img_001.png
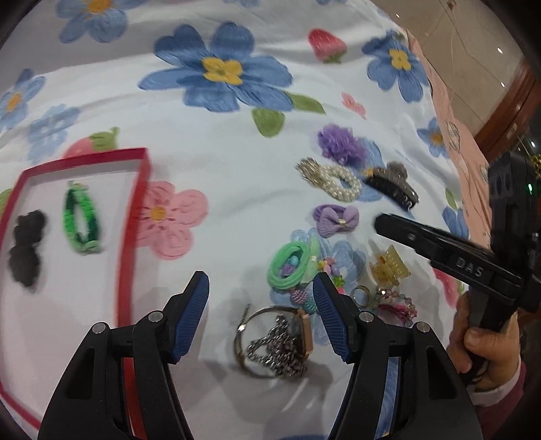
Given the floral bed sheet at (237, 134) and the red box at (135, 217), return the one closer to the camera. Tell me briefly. The red box, it seems.
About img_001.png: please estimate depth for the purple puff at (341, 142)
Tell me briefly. It's 266 mm away.
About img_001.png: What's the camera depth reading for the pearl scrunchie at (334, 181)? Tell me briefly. Maybe 245 mm.
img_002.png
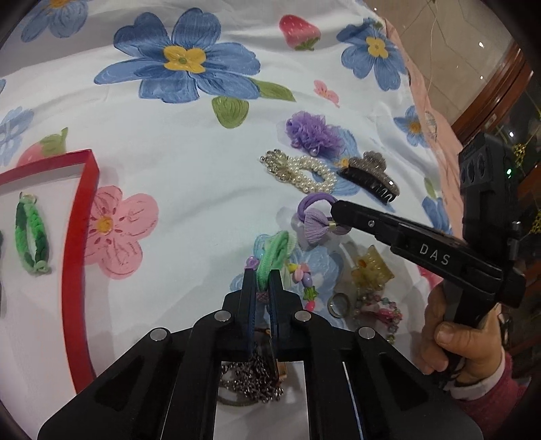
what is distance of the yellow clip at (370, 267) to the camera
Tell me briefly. The camera is 173 mm from the yellow clip at (370, 267).
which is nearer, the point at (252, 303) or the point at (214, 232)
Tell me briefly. The point at (252, 303) is closer.
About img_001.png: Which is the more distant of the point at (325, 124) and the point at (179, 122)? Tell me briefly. The point at (325, 124).
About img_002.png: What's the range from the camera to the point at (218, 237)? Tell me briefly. Around 160 mm.
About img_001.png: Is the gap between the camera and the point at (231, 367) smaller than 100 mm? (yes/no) no
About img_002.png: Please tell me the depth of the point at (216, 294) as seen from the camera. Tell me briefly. Maybe 140 mm.
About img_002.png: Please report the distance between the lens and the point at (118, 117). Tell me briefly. 170 mm.
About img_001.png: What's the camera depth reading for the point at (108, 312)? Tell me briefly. Estimated at 120 mm.
